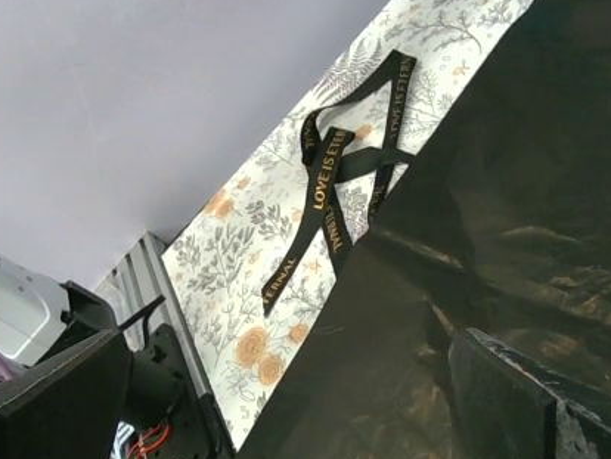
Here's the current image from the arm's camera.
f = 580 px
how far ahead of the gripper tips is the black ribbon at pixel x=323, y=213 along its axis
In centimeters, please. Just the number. 31.6
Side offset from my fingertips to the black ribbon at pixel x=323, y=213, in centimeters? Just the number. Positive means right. 3.3
